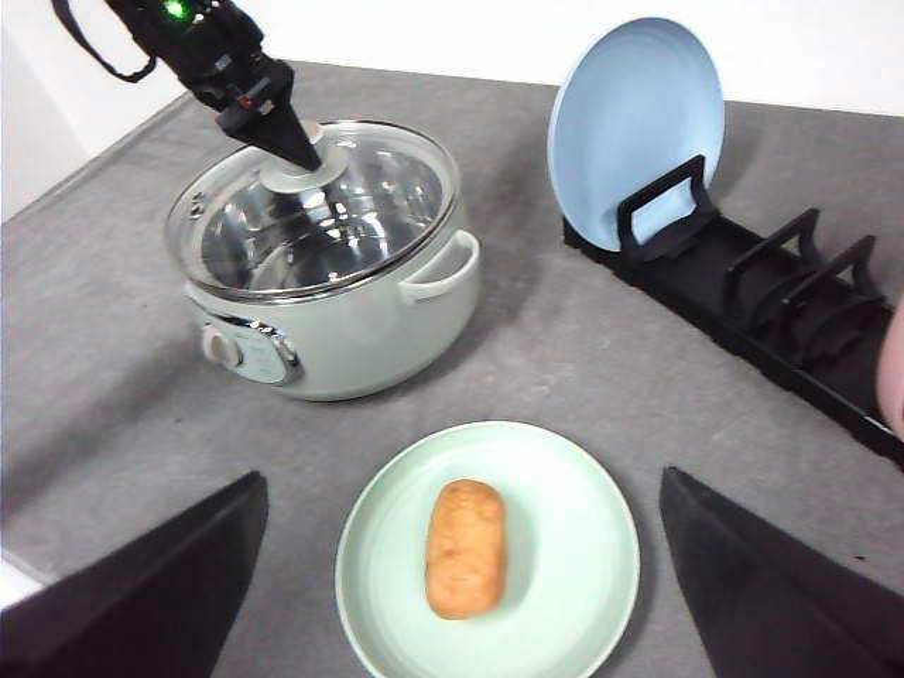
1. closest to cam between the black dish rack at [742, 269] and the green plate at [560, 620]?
The green plate
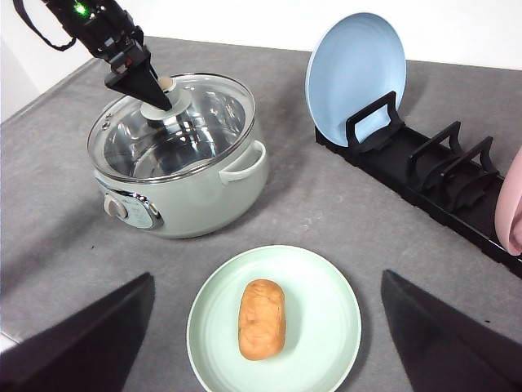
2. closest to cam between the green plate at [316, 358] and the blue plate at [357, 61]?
The green plate
